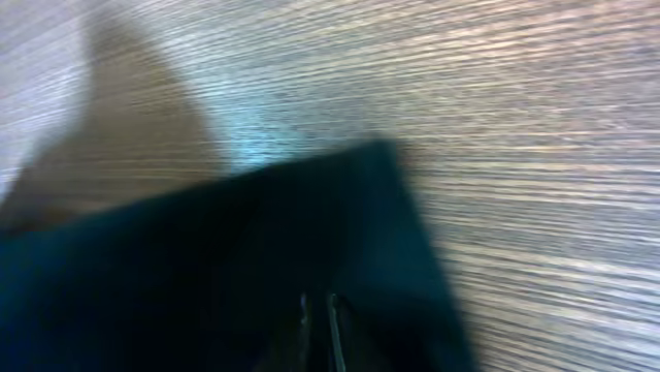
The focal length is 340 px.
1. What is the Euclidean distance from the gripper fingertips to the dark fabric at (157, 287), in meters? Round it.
0.10 meters
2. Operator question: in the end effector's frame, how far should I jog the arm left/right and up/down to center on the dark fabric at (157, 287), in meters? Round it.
0.08 meters to the left, then 0.04 meters down
